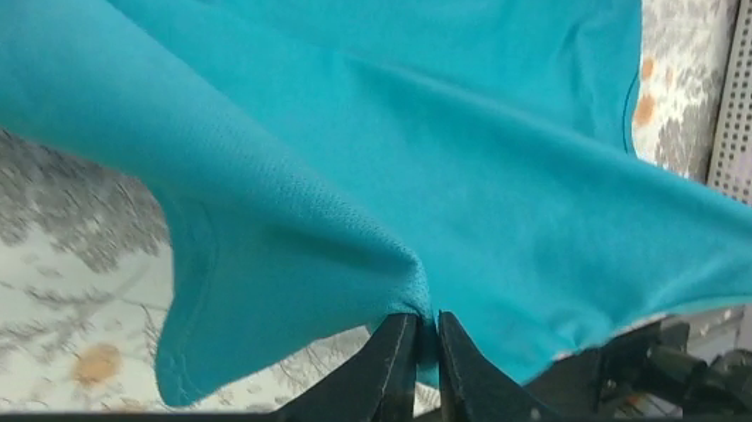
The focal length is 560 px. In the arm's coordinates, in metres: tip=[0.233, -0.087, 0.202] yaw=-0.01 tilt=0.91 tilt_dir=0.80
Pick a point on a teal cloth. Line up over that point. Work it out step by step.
Teal cloth: pixel (368, 104)
Going straight down, the gripper lands at: (422, 318)
Offset right in the image ~ 0.100 m, after correcting for the viewing angle (in raw pixels, the point is left of the landing spot)
Offset up in the image ~ 0.055 m
Image right, in the arm's axes = (cos(yaw), sin(yaw)) = (cos(-0.01), sin(-0.01)) = (1.000, -0.010)
Image up, in the arm's axes = (-sin(yaw), cos(yaw)) = (0.010, 1.000)
Move = offset right * image right + offset up * image up = 0.100 * (1.000, -0.010) + 0.055 * (0.010, 1.000) = (0.101, 0.054) m
Goal = tip + move = (0.233, -0.087) + (0.101, 0.054) = (0.334, -0.033) m
Distance to move = sqrt(0.101**2 + 0.054**2) = 0.115 m
Already lined up (within 0.02 m)? 0.115 >= 0.02, so no
